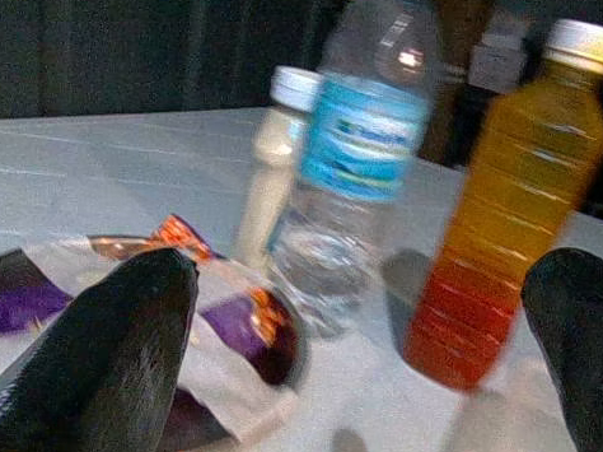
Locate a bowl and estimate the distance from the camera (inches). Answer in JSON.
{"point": [192, 422], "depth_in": 7.2}
